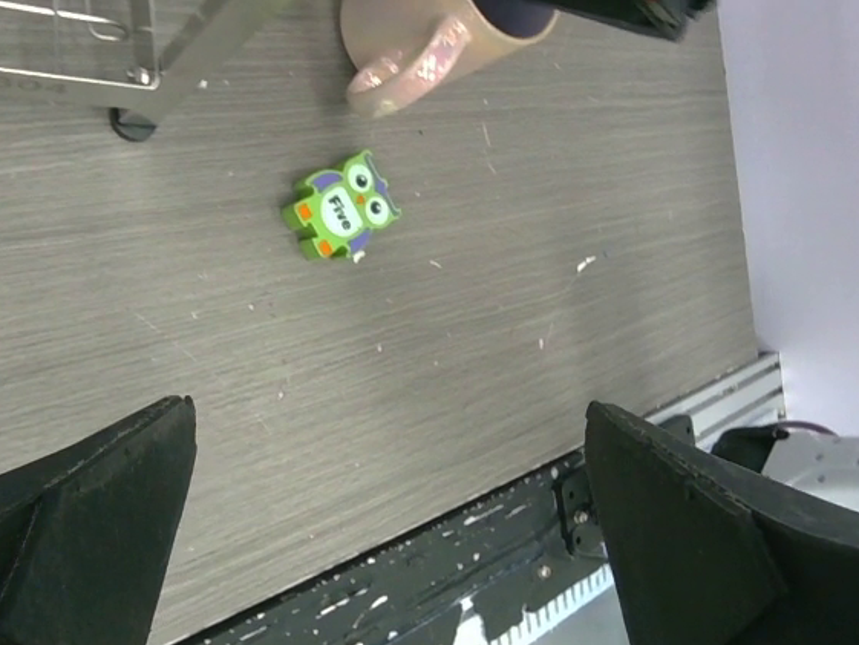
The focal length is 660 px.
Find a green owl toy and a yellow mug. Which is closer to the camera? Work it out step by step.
Green owl toy: at (343, 207), depth ≈ 41.0 cm
Yellow mug: at (438, 17), depth ≈ 35.6 cm
Comparison: 35.6 < 41.0
Closer: yellow mug
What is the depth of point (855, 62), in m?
0.649
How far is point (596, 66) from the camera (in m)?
0.587
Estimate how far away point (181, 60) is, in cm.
27.0
